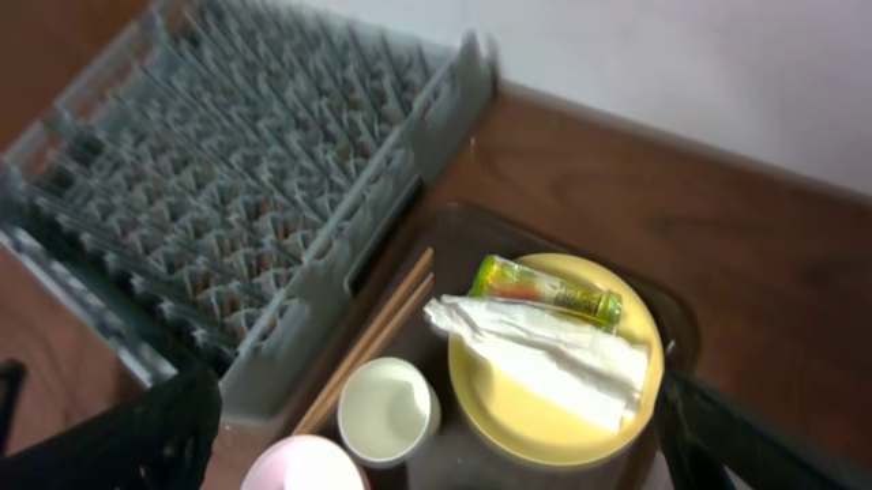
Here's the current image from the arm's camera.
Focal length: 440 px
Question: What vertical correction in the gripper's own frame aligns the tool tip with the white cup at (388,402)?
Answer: 21.9 cm down

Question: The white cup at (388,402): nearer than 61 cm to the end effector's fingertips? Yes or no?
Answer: yes

